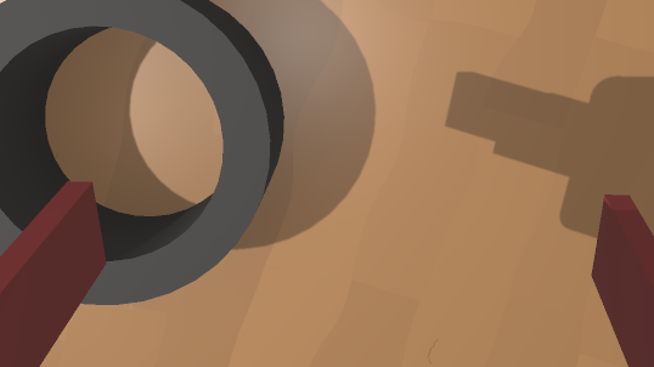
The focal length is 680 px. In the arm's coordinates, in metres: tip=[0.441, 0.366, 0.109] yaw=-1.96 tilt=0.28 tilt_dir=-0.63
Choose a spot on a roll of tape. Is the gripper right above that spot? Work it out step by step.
Roll of tape: at (26, 163)
Spot straight below the gripper: (349, 123)
Offset right in the image ~ -0.115 m
Offset up in the image ~ -0.013 m
Image right, in the arm's axes = (cos(yaw), sin(yaw)) = (cos(-1.96), sin(-1.96)) = (-0.379, -0.925)
Image up, in the arm's axes = (-sin(yaw), cos(yaw)) = (0.925, -0.379)
Move = offset right * image right + offset up * image up = -0.115 * (-0.379, -0.925) + (-0.013) * (0.925, -0.379) = (0.032, 0.111) m
Goal = tip + move = (0.441, 0.366) + (0.032, 0.111) = (0.473, 0.477) m
Distance to move = sqrt(0.032**2 + 0.111**2) = 0.116 m
Lined up (within 0.02 m)? 0.116 >= 0.02, so no
